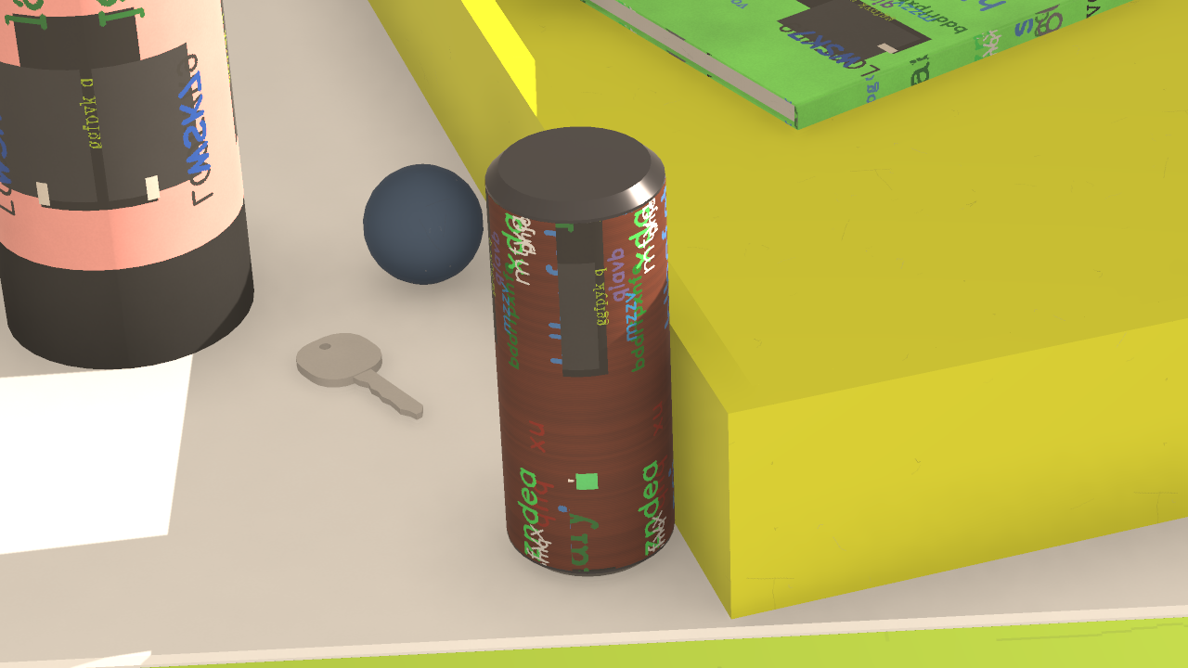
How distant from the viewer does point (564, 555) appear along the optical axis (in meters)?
0.96

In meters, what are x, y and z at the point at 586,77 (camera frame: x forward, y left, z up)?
(1.246, 0.003, 0.102)

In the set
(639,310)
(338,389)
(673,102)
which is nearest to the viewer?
(639,310)

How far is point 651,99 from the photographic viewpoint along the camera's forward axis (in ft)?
4.03

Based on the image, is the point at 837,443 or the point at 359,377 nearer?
the point at 837,443

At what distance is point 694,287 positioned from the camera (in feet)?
3.64

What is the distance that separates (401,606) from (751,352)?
0.17 m

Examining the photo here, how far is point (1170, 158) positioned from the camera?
117.4 cm

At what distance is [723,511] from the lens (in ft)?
3.07

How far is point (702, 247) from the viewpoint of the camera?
1.13 m

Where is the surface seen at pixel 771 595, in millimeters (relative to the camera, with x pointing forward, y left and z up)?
(951, -54, -79)

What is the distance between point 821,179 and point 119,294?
271mm

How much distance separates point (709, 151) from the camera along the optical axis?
1.19 meters

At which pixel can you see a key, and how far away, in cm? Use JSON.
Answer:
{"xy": [353, 367], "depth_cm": 107.1}

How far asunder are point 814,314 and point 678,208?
8.9 centimetres

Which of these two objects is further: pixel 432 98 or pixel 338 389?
pixel 432 98

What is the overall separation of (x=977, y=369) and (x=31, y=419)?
0.33 meters

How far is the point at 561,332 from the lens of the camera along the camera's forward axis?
0.92m
